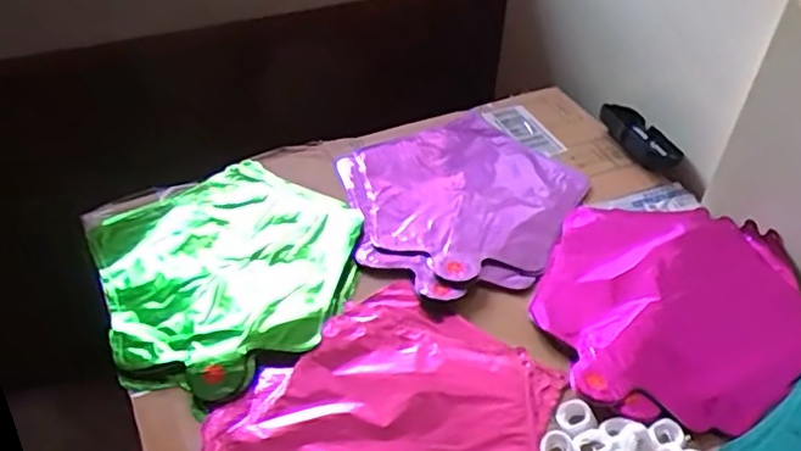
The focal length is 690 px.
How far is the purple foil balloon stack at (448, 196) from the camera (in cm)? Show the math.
Edge pixels: (342, 184), (589, 185)
Real size ≈ 24.8 cm
Apparent size = √((589 − 342)² + (185 − 184)²) = 247 px
Depth = focal length × real size ÷ apparent size = 690 × 24.8 ÷ 247 = 69.3 cm
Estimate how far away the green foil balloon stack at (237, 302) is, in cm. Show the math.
Edge pixels: (107, 307), (362, 220)
Real size ≈ 24.2 cm
Apparent size = √((362 − 107)² + (307 − 220)²) = 269 px
Depth = focal length × real size ÷ apparent size = 690 × 24.2 ÷ 269 = 62.1 cm
